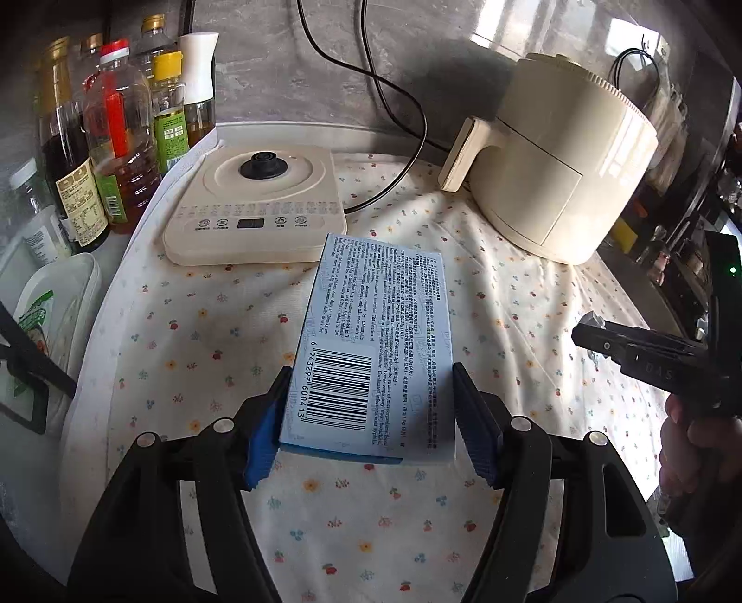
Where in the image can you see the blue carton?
(371, 353)
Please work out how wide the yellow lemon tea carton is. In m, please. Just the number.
Not in the image
